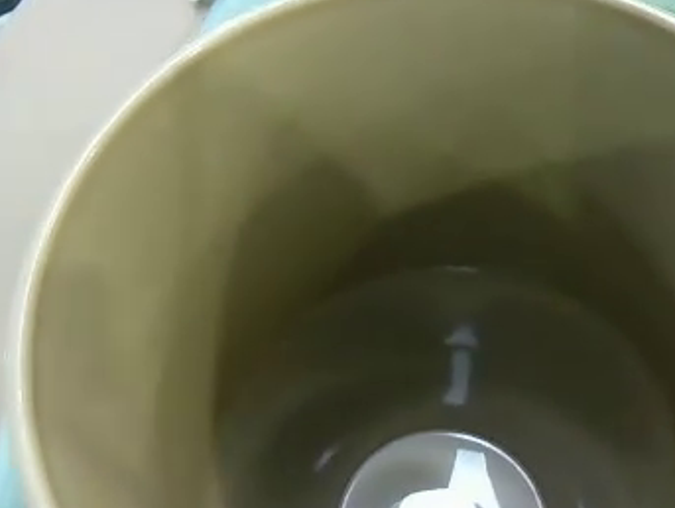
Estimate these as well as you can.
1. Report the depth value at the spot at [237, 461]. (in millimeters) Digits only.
137
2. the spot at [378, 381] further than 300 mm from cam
No
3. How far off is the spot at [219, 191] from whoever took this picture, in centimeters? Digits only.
11.6
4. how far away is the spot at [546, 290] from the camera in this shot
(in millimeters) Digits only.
144
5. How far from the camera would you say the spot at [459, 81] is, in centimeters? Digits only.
11.5
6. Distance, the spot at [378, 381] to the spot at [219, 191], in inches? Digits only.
2.4
